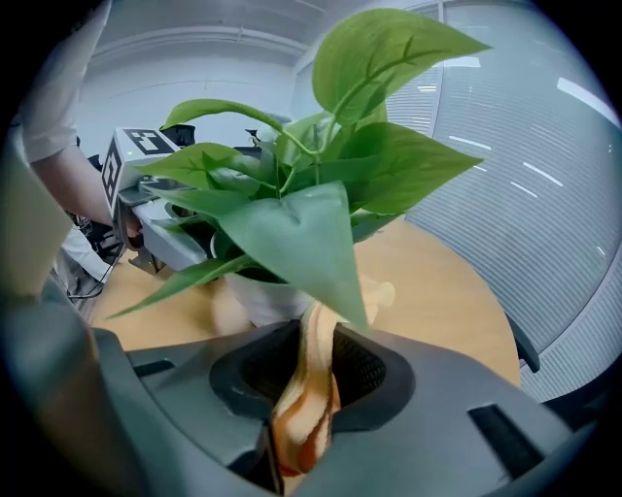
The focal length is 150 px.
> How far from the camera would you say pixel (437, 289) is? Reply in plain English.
24.7 cm or so.
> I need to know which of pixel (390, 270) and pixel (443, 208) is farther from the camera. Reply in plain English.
I think pixel (443, 208).
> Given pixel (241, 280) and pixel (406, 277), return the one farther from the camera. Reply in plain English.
Pixel (406, 277) lies farther out.
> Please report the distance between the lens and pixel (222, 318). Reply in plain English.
14.3 cm from the camera.
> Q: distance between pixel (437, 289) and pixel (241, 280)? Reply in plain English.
It's about 35.0 cm.
